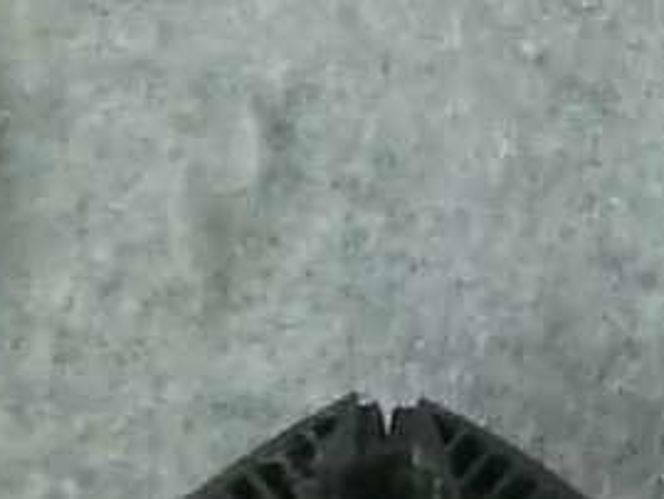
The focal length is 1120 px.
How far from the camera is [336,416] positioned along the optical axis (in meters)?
0.129

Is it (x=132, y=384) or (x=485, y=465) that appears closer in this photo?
(x=485, y=465)

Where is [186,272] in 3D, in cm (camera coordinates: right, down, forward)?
(-2.1, 0.3, 16.7)

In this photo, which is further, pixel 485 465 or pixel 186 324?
pixel 186 324

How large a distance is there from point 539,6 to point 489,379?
6.0 centimetres

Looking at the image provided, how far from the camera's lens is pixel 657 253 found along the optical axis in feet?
0.533

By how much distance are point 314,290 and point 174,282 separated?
20 millimetres

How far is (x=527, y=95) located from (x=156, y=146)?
57mm

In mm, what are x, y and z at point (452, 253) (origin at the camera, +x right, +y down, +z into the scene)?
(18, 1, 165)

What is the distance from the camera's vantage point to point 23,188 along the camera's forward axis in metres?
0.173

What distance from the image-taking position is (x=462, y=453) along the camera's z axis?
0.402 feet

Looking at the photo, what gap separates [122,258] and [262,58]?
37 mm

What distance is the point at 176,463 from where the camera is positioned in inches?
6.26

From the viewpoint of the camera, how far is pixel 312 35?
0.580ft

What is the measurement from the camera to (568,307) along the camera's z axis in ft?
0.529

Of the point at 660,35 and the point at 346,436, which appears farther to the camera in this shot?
the point at 660,35

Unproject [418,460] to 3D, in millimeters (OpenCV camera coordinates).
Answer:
(9, 23, 120)

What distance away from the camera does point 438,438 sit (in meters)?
0.124

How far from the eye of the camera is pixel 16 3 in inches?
7.16

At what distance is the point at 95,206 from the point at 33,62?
0.083 feet
